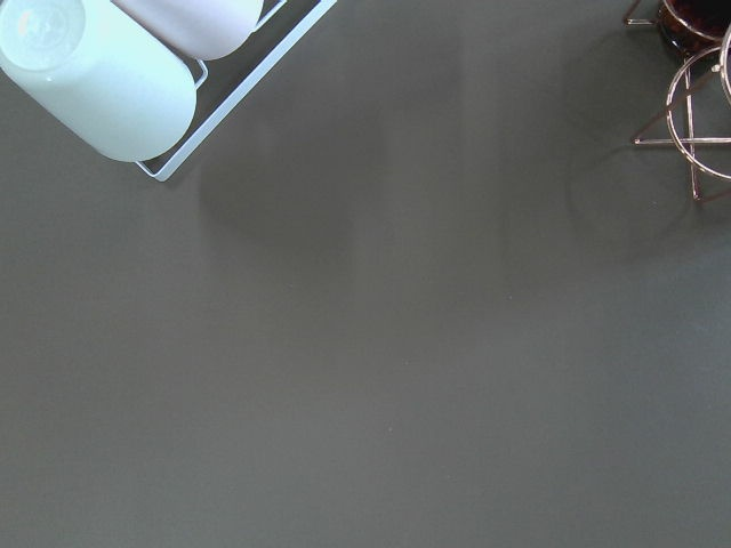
Tell me the distance from the viewpoint to the spot at pixel [451, 502].
A. 36.7 centimetres B. 64.0 centimetres
-> A.
What distance separates the spot at pixel [498, 296] from the camera?
A. 65.8 centimetres B. 37.7 centimetres
-> B.
How long would a straight line from the spot at pixel [498, 296] to the spot at pixel [532, 300] be?
A. 4.6 centimetres B. 2.4 centimetres C. 16.7 centimetres D. 8.7 centimetres
-> B.
